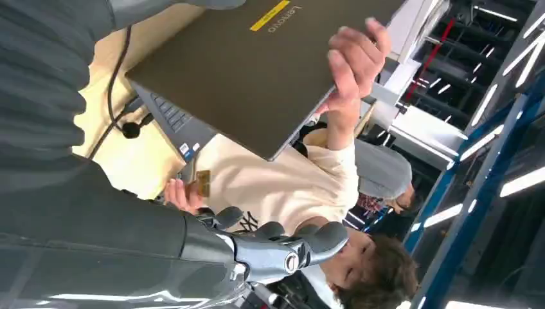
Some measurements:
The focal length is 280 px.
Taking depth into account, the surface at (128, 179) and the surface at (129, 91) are 172 mm apart.
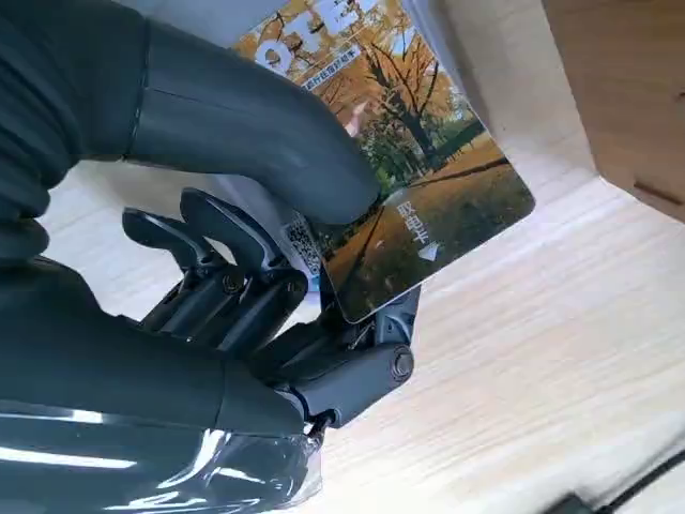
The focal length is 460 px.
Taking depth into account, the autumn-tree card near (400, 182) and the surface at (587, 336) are 148 mm apart.
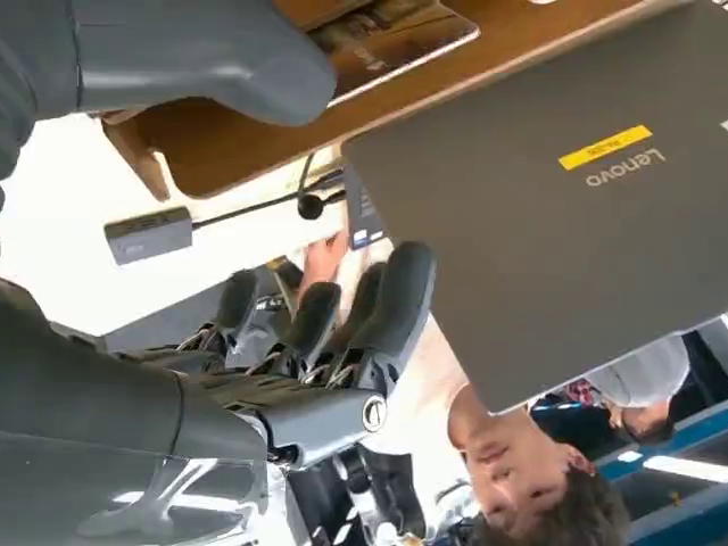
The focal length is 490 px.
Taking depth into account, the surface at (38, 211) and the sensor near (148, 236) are 94 mm apart.
